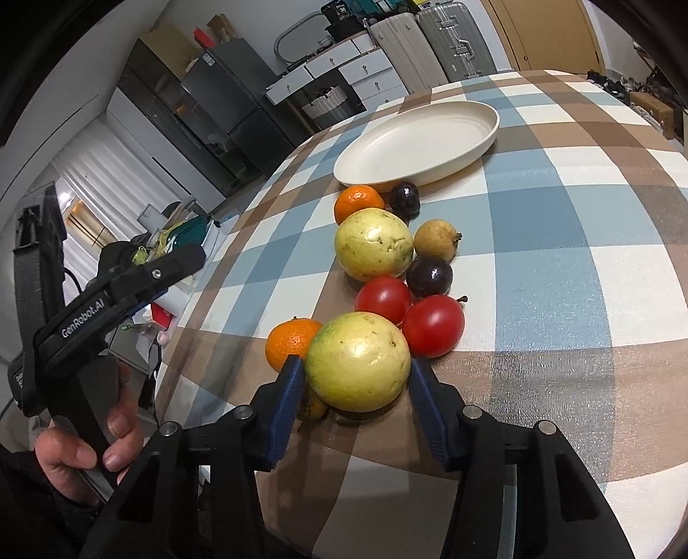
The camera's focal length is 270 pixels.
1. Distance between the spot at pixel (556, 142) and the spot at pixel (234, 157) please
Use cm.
about 284.6 cm
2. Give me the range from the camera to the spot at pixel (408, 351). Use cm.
about 11.6 cm
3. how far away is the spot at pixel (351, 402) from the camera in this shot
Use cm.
about 10.5 cm
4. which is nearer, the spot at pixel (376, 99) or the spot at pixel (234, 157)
the spot at pixel (376, 99)
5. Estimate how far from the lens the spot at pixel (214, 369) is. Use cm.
about 23.5 cm
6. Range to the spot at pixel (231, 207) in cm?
about 260.4 cm
